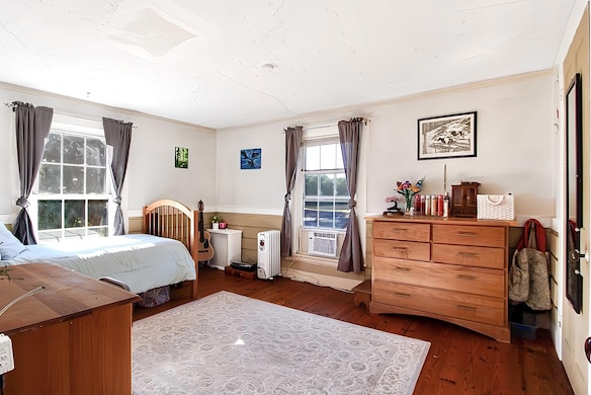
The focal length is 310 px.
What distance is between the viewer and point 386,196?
143 inches

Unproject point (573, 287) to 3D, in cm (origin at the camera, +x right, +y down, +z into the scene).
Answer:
(161, 52, 185)

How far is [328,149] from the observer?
13.7ft

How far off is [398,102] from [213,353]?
10.2 ft

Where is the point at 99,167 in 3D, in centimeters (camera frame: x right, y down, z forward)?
(-248, -38, 389)

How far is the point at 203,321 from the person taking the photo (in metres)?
2.86

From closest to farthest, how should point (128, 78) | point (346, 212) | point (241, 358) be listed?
point (241, 358) < point (128, 78) < point (346, 212)

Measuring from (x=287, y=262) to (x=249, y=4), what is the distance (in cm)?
336

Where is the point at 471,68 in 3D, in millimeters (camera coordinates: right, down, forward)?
(1520, -1119, 2731)

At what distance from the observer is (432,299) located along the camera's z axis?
281 centimetres

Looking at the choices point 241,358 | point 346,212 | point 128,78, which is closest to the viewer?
point 241,358

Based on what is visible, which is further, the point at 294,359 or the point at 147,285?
the point at 147,285

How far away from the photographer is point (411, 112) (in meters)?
3.48

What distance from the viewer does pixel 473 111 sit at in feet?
10.3

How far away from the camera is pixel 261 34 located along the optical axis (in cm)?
214

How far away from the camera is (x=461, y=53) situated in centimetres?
244

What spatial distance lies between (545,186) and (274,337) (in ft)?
8.93

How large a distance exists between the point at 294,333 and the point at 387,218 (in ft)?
4.44

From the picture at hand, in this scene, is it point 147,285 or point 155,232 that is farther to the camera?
point 155,232

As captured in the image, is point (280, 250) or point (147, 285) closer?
point (147, 285)

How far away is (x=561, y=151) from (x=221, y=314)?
322 cm

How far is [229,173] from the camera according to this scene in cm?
509

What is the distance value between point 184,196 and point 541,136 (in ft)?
14.4
